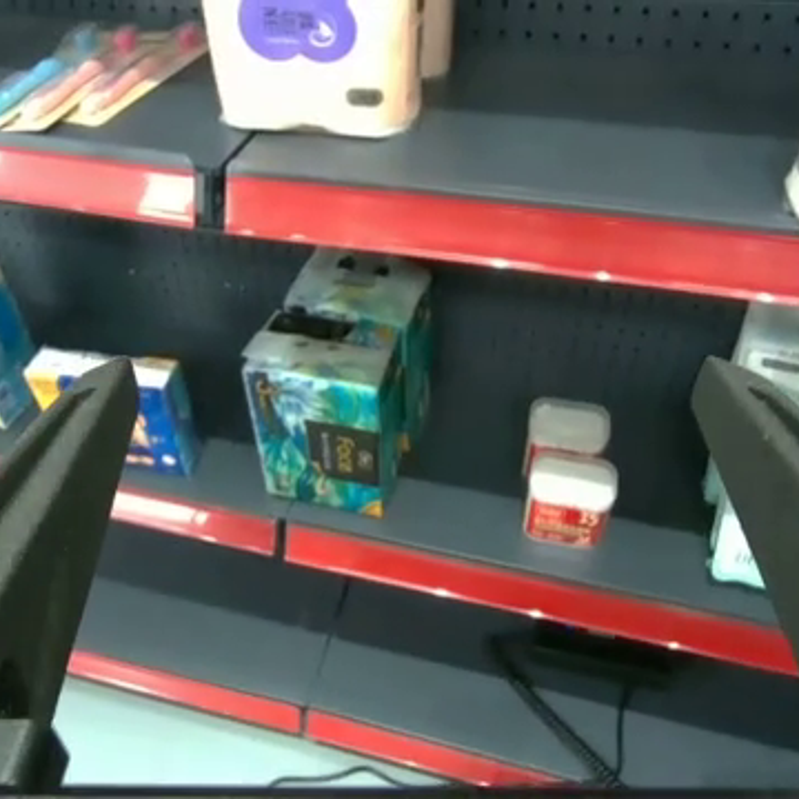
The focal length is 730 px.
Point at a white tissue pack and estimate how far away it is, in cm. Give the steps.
Position in the image: (314, 56)
Opposite edges: (214, 68), (420, 68)
Apparent size = 420 − 214 = 206 px
Real size ≈ 15.0 cm
Distance from the camera = focal length × real size / apparent size = 730 × 15.0 / 206 = 53.2 cm
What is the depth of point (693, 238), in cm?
44.3
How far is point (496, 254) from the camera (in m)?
0.474
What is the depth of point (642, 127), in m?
0.538
